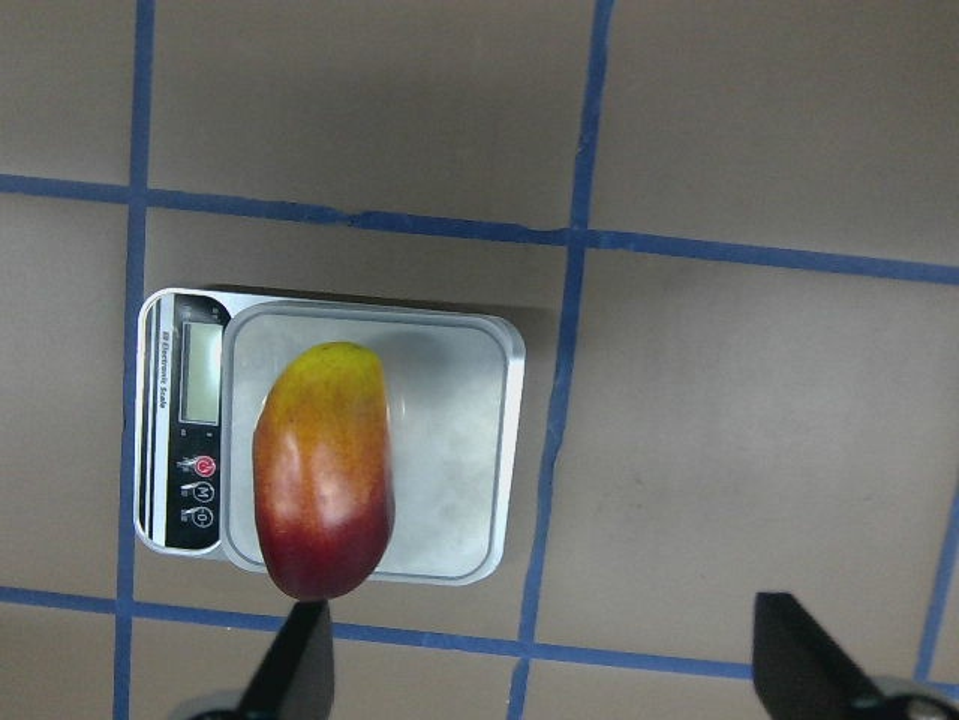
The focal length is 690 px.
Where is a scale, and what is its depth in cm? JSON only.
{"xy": [215, 348], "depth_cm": 36.8}
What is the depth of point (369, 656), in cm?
41.1
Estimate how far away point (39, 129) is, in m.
0.377
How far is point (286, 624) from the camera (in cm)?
13.4
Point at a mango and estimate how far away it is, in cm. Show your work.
Location: (321, 435)
Endpoints: (313, 346), (330, 598)
Apparent size = sqrt((330 - 313)**2 + (598 - 346)**2) = 253 px
Physical size ~ 11.3 cm
Distance from the camera = focal length * physical size / apparent size = 690 * 11.3 / 253 = 30.8 cm
